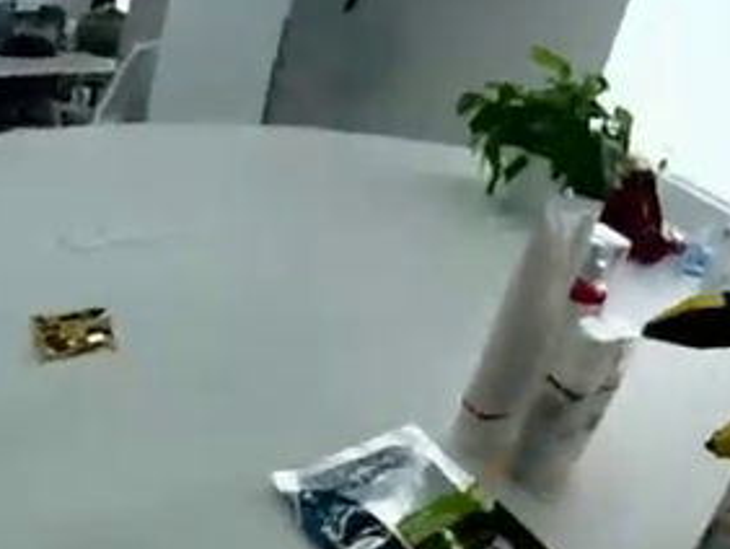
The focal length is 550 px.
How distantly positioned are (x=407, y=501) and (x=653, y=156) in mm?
2409

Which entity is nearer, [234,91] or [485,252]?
[485,252]

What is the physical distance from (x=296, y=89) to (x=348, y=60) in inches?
19.79

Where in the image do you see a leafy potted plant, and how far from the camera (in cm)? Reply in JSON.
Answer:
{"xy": [555, 133], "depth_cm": 98.8}

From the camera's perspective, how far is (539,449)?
33.1cm

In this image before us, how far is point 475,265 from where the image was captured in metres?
0.732

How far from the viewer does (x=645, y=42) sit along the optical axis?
2.163m

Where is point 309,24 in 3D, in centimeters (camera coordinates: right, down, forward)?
(-41.0, -176.8, 356.1)

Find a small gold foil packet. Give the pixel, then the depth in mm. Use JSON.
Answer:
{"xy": [73, 330], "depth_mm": 390}

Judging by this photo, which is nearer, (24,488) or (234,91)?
(24,488)

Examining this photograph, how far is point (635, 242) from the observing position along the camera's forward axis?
105.0 centimetres

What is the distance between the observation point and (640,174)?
105.5 centimetres

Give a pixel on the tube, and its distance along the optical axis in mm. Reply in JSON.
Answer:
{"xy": [511, 324], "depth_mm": 330}

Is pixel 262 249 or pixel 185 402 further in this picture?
pixel 262 249

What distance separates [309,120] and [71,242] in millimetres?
3286

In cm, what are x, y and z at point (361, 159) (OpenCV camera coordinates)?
(-1.1, -25.1, 117.2)

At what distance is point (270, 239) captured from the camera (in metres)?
0.640

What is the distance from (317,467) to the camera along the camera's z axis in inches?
12.52

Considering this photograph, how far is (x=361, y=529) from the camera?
0.278 m

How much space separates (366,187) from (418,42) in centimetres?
240.0
